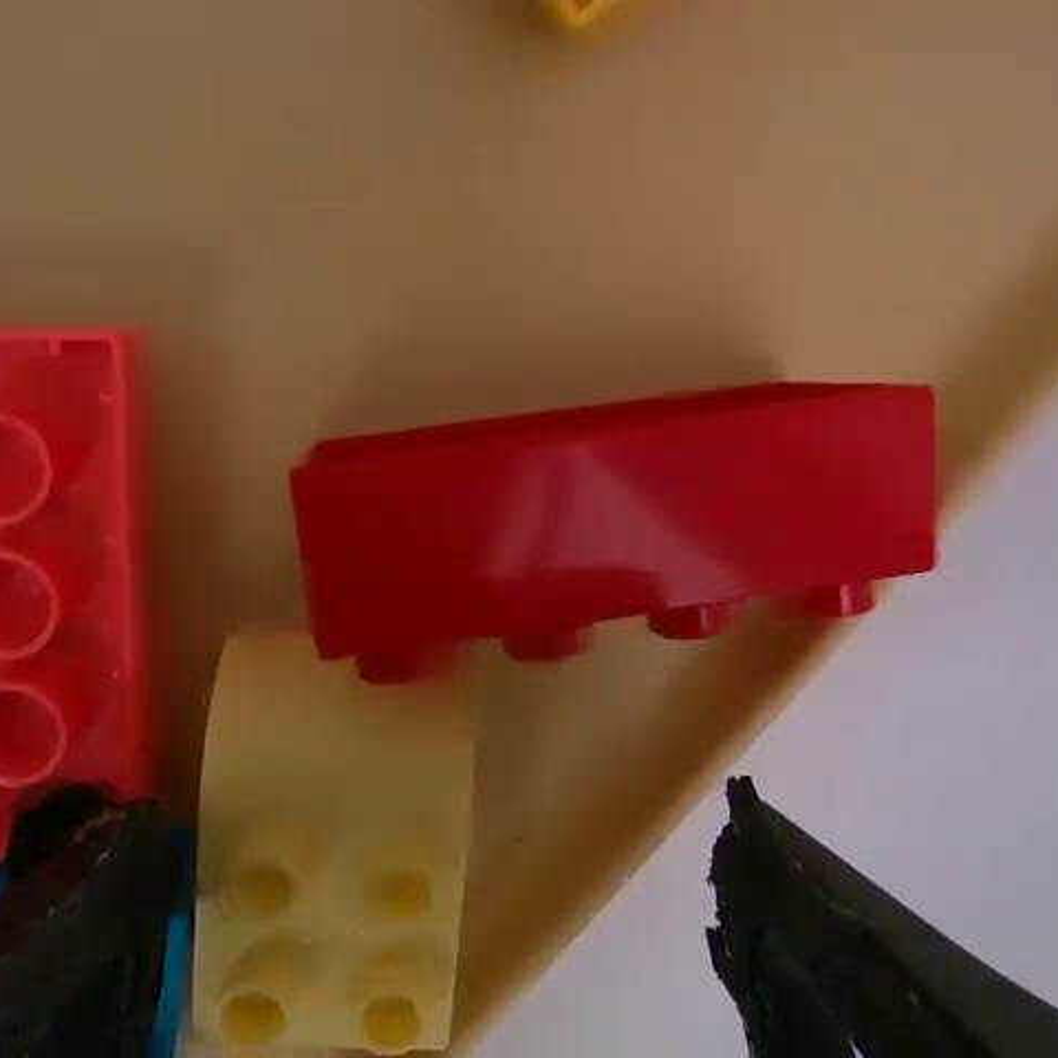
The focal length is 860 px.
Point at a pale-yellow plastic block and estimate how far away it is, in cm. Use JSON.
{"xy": [336, 803], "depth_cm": 9.9}
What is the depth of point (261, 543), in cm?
11.7
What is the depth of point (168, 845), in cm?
9.5
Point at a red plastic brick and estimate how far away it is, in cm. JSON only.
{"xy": [624, 510], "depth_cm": 8.8}
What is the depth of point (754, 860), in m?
0.084
